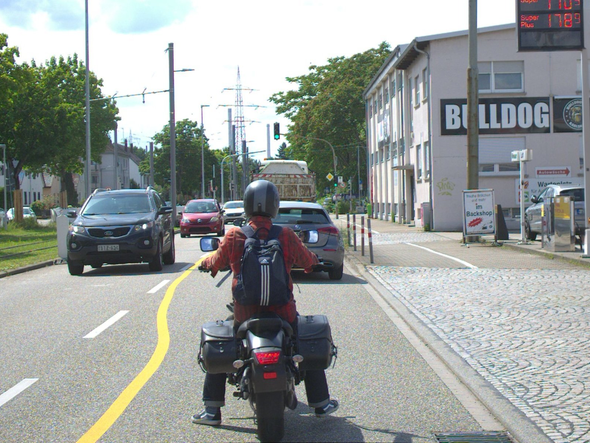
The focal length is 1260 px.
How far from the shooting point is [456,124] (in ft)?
161

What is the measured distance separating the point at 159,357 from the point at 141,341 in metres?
1.42

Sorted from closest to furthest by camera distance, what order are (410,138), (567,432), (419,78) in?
(567,432), (419,78), (410,138)

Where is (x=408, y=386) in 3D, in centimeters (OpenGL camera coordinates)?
(93, -134, -1035)

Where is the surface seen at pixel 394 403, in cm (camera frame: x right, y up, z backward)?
(75, -136, -955)

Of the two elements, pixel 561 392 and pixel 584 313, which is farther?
pixel 584 313

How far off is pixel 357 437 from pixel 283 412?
3.56 feet

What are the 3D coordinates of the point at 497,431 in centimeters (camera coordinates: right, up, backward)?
(136, -140, -850)

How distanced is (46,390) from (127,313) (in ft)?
20.7

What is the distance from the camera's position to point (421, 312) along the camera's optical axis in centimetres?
1645

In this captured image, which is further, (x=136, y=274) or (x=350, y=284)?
(x=136, y=274)

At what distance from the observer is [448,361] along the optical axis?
11.9m

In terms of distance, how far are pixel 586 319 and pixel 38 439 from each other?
325 inches

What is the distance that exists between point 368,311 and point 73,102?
61.7 m

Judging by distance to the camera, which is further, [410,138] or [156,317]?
[410,138]

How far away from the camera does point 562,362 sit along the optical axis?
37.0 feet

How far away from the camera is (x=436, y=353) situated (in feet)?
41.4

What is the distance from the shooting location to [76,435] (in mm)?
8187

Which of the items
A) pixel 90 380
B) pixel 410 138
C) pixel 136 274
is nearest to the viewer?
pixel 90 380

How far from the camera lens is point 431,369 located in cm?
1138

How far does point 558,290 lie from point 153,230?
969 cm

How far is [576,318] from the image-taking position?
14.8 m

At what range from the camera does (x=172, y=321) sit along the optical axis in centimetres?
1583
